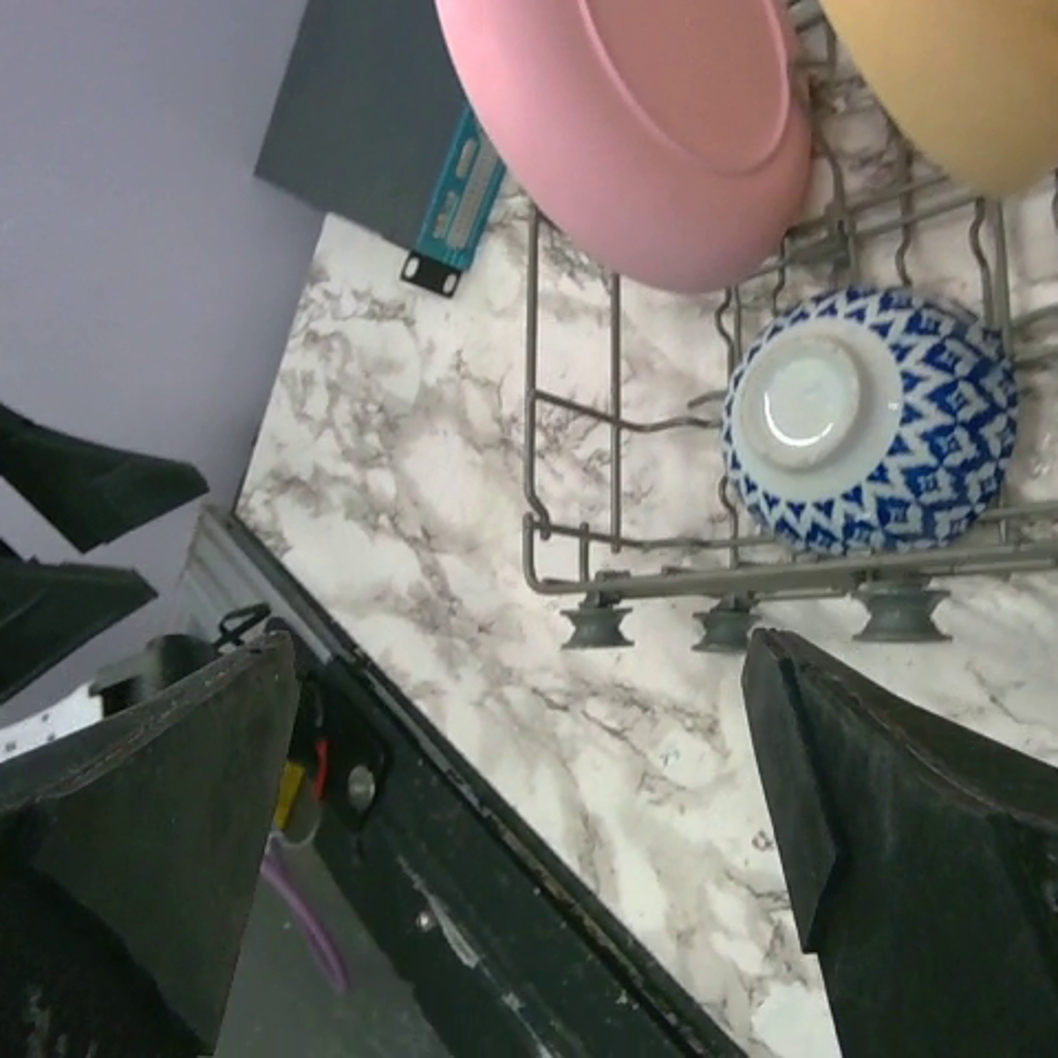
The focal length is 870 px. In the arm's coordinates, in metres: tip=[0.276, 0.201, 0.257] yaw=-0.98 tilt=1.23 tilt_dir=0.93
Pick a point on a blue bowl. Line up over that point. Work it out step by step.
Blue bowl: pixel (869, 430)
Going straight down, the gripper lands at: (1003, 686)
Offset right in the picture ≈ -0.012 m
Offset up in the picture ≈ 0.086 m
Picture right, in the arm's axes = (cos(yaw), sin(yaw)) = (cos(-0.98), sin(-0.98)) = (0.557, -0.830)
Picture up, in the arm's axes = (-sin(yaw), cos(yaw)) = (0.830, 0.557)
Move = offset right × picture right + offset up × picture up = -0.012 × (0.557, -0.830) + 0.086 × (0.830, 0.557) = (0.065, 0.058) m
Target = tip + move = (0.276, 0.201) + (0.065, 0.058) = (0.341, 0.259) m
Distance to move = √(0.065² + 0.058²) = 0.087 m
Already lined up (within 0.02 m)? 0.087 ≥ 0.02, so no
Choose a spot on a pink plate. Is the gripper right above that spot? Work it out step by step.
Pink plate: pixel (644, 120)
Going straight down, the gripper lands at: (1003, 686)
Offset right in the picture ≈ -0.051 m
Offset up in the picture ≈ 0.195 m
Picture right, in the arm's axes = (cos(yaw), sin(yaw)) = (cos(-0.98), sin(-0.98)) = (0.557, -0.830)
Picture up, in the arm's axes = (-sin(yaw), cos(yaw)) = (0.830, 0.557)
Move = offset right × picture right + offset up × picture up = -0.051 × (0.557, -0.830) + 0.195 × (0.830, 0.557) = (0.133, 0.151) m
Target = tip + move = (0.276, 0.201) + (0.133, 0.151) = (0.409, 0.352) m
Distance to move = √(0.133² + 0.151²) = 0.201 m
Lined up (within 0.02 m)? 0.201 ≥ 0.02, so no
